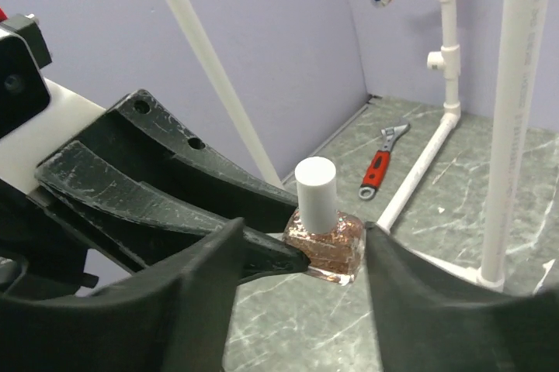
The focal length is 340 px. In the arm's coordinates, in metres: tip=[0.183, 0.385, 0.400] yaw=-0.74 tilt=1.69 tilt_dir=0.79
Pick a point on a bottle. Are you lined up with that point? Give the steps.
Bottle: pixel (325, 232)
Spot straight below the gripper: (301, 226)
Offset right in the picture ≈ 0.010 m
Offset up in the picture ≈ -0.003 m
Picture right, in the arm's axes = (cos(yaw), sin(yaw)) = (cos(-0.74), sin(-0.74)) = (0.738, -0.674)
Picture up, in the arm's axes = (-sin(yaw), cos(yaw)) = (0.674, 0.738)
Move = offset right × picture right + offset up × picture up = 0.010 × (0.738, -0.674) + (-0.003) × (0.674, 0.738) = (0.005, -0.009) m
New position = tip + move = (0.183, 0.385) + (0.005, -0.009) = (0.188, 0.376) m
Length of the move = √(0.005² + (-0.009)²) = 0.010 m
Lined up (within 0.02 m)? 0.010 < 0.02, so yes
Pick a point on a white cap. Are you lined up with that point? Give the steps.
White cap: pixel (316, 168)
Spot straight below the gripper: (301, 226)
Offset right in the picture ≈ 0.016 m
Offset up in the picture ≈ 0.002 m
Picture right, in the arm's axes = (cos(yaw), sin(yaw)) = (cos(-0.74), sin(-0.74)) = (0.738, -0.674)
Picture up, in the arm's axes = (-sin(yaw), cos(yaw)) = (0.674, 0.738)
Move = offset right × picture right + offset up × picture up = 0.016 × (0.738, -0.674) + 0.002 × (0.674, 0.738) = (0.013, -0.009) m
New position = tip + move = (0.183, 0.385) + (0.013, -0.009) = (0.196, 0.376) m
Length of the move = √(0.013² + (-0.009)²) = 0.016 m
Lined up (within 0.02 m)? 0.016 < 0.02, so yes
